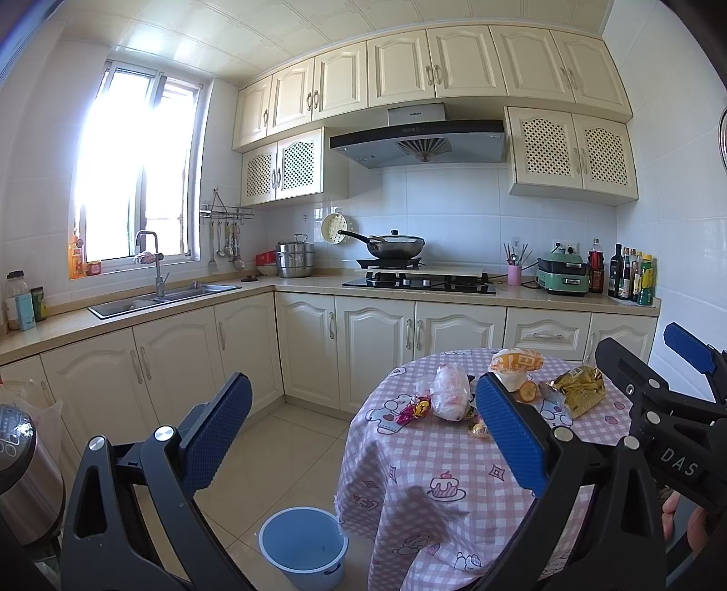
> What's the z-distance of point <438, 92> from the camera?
It's 44.3in away.
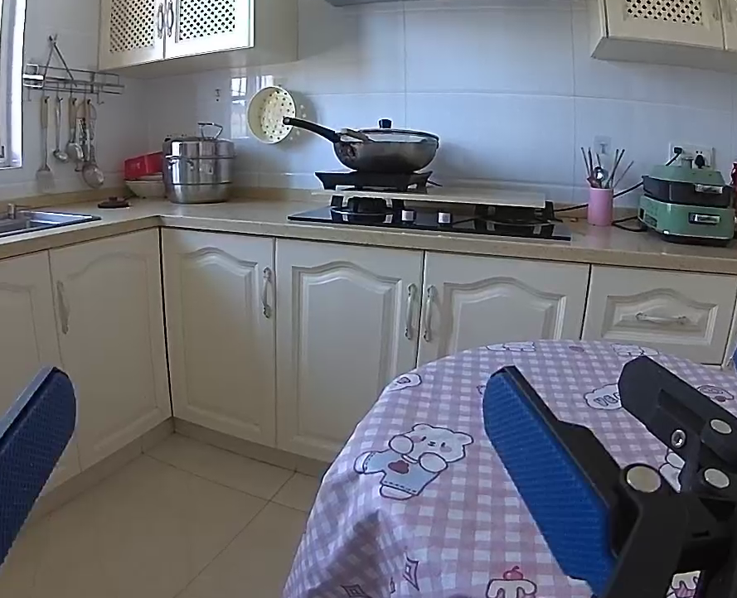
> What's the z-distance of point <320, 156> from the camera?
It's 72.8in away.
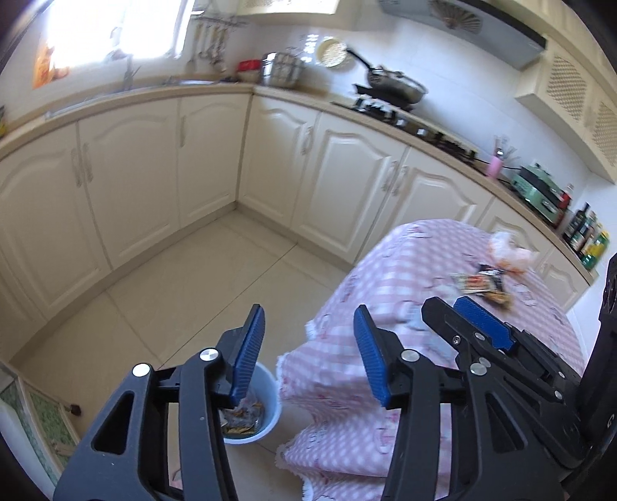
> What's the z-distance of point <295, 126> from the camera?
It's 39.6in away.
